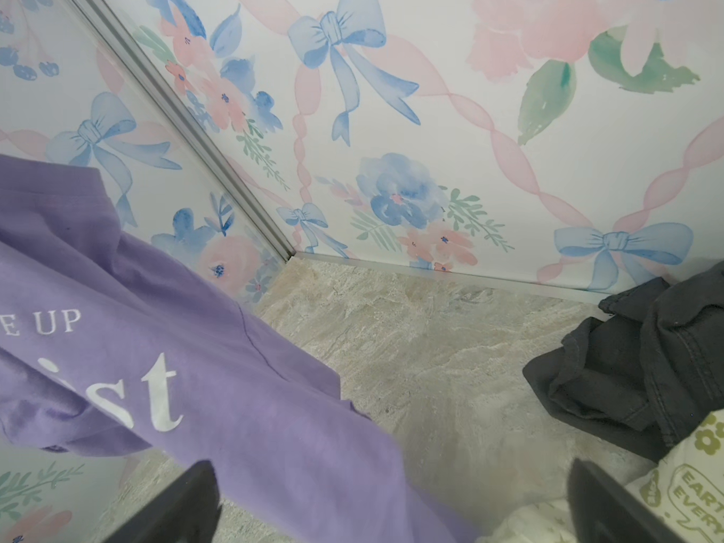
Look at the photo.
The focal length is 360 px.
Estimate the straight-line distance from the gripper tips to the cloth at <24, 270>.
(A) 21.7 centimeters (B) 37.5 centimeters
-> A
hmm, the dark garment at <696, 345>... left of my hand or right?
(A) left (B) right
-> B
Distance the end effector must still advance to draw level with the dark garment at <696, 345>?
(A) 18.7 centimeters (B) 10.1 centimeters
-> A
